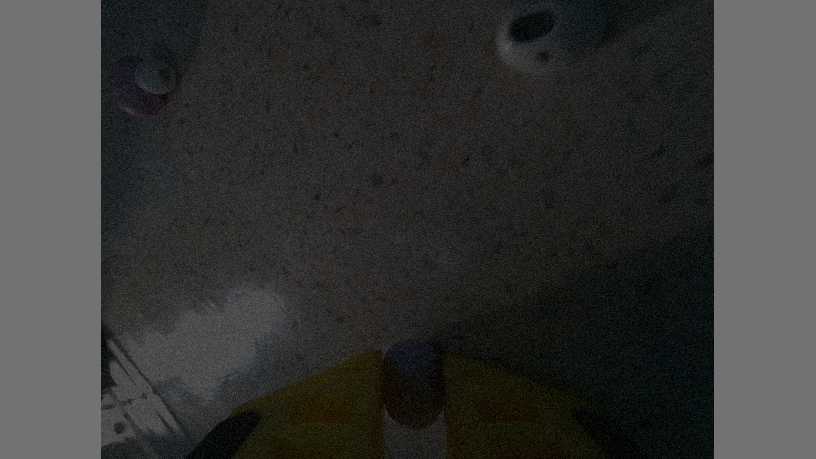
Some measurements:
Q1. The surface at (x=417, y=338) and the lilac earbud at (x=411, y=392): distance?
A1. The distance is about 16 millimeters.

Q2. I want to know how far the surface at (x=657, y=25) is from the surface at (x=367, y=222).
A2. Roughly 71 millimeters in a straight line.

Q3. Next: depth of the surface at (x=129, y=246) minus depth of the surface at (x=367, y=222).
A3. by 104 millimeters

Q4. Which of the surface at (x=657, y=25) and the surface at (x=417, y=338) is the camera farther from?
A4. The surface at (x=417, y=338) is farther.

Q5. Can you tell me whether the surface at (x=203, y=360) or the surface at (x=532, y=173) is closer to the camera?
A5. That's the surface at (x=532, y=173).

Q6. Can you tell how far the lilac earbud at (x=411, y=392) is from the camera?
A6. Depth: 85 millimeters.

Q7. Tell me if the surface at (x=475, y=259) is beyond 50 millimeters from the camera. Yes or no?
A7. Yes

